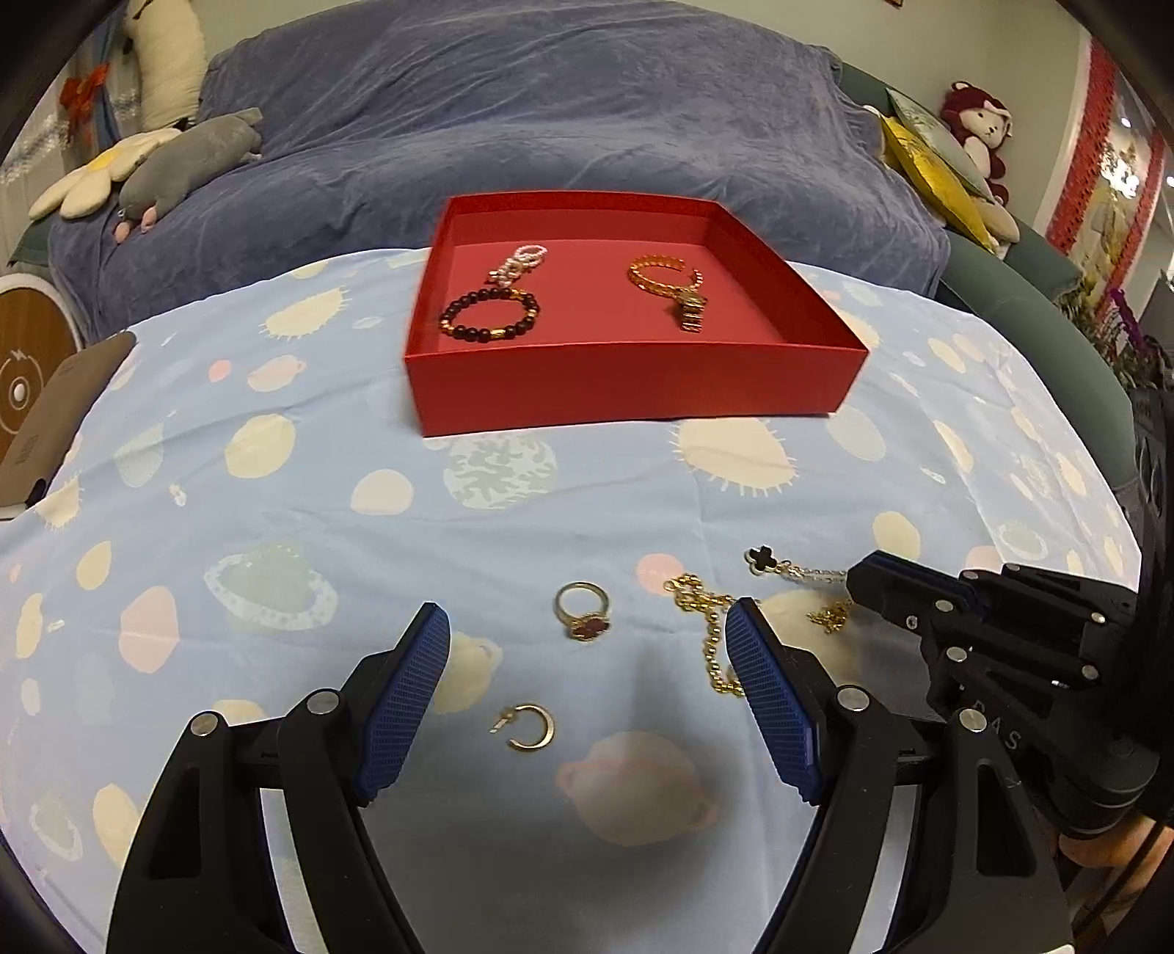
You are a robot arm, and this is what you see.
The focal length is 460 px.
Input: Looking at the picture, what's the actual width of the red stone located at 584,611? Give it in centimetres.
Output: Roughly 2.1cm.
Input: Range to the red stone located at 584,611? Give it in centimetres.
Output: The camera is 16.6cm from the red stone located at 584,611.
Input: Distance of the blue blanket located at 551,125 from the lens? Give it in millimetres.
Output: I'd say 723mm.
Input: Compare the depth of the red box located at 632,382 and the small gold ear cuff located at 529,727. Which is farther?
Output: The red box, it's more distant.
